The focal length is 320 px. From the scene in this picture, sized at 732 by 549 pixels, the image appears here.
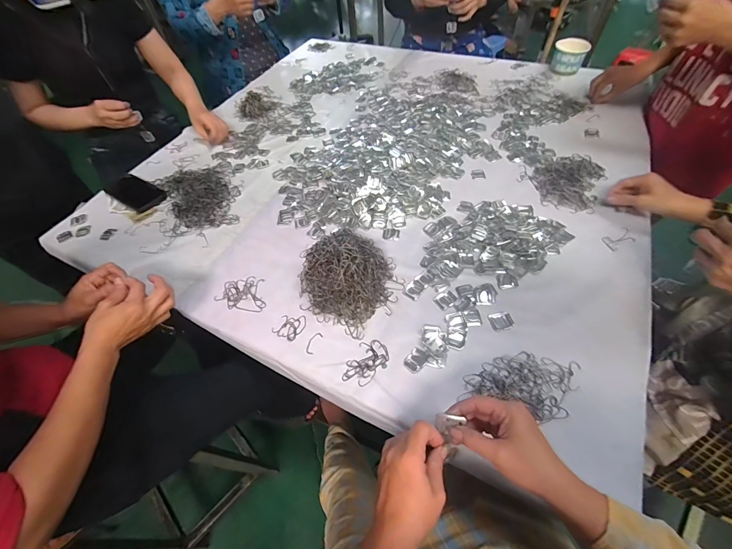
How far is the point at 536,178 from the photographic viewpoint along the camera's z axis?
743 millimetres

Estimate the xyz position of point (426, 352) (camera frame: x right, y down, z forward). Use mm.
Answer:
(97, 125, 520)

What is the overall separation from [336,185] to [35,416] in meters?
0.632

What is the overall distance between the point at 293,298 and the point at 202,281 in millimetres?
195

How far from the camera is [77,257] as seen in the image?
0.722 metres

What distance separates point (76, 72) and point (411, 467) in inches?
48.51

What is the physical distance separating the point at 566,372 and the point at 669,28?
639mm

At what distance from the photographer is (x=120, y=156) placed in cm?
103.5

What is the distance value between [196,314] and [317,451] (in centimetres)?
80.7

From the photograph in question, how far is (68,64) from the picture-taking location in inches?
33.58

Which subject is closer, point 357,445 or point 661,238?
point 661,238

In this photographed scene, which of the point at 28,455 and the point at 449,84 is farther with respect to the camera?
the point at 449,84

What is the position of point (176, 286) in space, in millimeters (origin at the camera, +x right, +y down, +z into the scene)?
(-378, 23, 646)

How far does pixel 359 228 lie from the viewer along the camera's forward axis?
2.282ft

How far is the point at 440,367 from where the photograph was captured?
0.507 metres

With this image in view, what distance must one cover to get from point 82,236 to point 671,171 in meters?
1.481

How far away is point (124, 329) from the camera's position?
473 mm

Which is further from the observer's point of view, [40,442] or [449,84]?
[449,84]

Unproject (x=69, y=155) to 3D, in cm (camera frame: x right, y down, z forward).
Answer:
(-90.6, -36.3, 99.0)

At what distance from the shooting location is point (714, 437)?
47.8 centimetres

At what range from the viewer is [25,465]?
0.346 meters

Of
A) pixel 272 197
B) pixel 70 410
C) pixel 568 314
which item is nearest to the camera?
pixel 70 410

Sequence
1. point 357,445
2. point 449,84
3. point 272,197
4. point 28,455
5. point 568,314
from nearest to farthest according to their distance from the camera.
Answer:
1. point 28,455
2. point 568,314
3. point 272,197
4. point 357,445
5. point 449,84
